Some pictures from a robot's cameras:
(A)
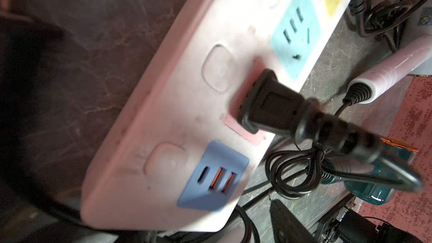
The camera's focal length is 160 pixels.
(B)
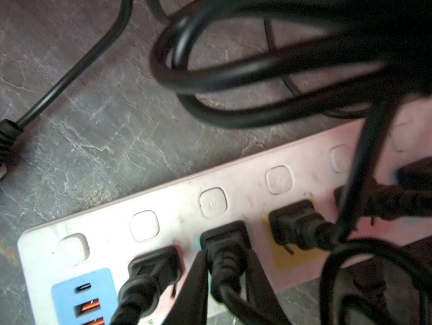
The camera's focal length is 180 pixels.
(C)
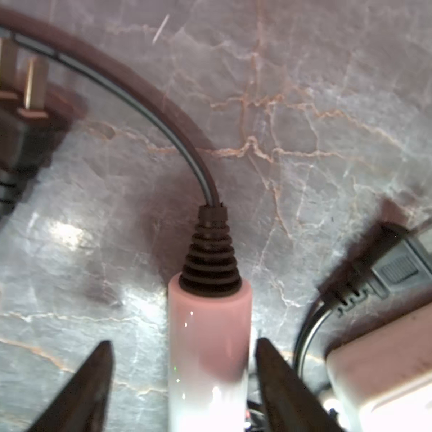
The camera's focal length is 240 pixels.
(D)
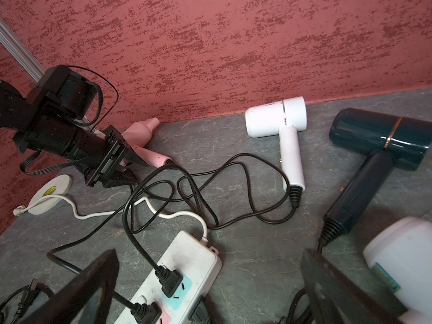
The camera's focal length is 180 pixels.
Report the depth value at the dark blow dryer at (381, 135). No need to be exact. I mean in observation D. ~27 cm.
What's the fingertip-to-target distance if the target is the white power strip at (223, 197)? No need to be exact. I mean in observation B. ~3 cm.
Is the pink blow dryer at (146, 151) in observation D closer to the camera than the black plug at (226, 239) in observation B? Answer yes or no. No.
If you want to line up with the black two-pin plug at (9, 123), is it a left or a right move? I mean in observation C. Left.
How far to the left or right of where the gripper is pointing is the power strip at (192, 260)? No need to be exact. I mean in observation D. 3 cm left.
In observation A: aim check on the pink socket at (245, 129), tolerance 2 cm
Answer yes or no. No.
